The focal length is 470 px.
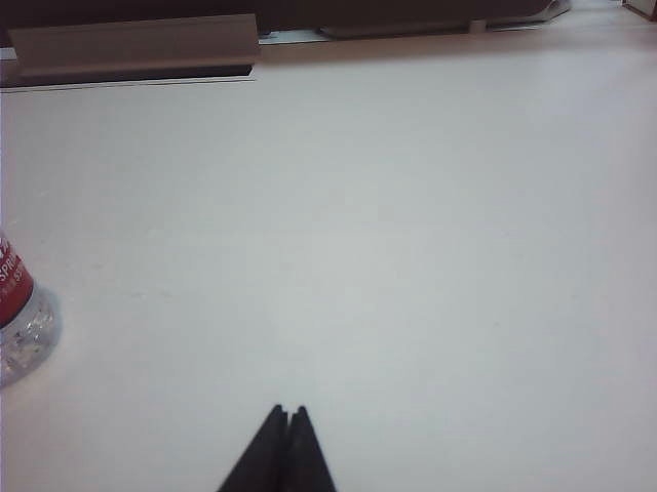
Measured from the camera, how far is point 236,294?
292mm

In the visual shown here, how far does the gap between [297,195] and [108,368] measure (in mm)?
189

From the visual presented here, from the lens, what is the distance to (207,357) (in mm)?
256

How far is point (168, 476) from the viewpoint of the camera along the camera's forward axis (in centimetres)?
20.5

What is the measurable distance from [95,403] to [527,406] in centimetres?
21.2

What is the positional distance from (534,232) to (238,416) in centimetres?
22.6

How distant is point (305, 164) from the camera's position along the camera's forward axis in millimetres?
421

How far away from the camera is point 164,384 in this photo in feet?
0.799

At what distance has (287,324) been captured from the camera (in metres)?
0.270

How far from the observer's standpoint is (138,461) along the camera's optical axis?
0.211m

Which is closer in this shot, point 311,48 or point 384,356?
point 384,356

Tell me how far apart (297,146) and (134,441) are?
11.99 inches

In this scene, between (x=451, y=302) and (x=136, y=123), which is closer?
(x=451, y=302)

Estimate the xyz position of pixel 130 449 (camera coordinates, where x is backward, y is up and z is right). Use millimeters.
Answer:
(-217, -95, -94)

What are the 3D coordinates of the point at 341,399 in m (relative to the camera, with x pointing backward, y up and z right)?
(-0.229, -0.076, 0.003)

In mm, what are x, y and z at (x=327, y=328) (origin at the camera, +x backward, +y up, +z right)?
(-266, -48, -4)

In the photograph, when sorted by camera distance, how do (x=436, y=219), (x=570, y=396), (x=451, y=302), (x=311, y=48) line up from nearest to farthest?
(x=570, y=396)
(x=451, y=302)
(x=436, y=219)
(x=311, y=48)

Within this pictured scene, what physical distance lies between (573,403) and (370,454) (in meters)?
0.099

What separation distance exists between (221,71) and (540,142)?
1.435 feet

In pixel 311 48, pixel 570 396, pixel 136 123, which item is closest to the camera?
pixel 570 396

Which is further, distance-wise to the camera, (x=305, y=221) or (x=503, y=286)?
(x=305, y=221)

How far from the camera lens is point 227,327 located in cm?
27.2

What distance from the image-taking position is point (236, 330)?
269mm
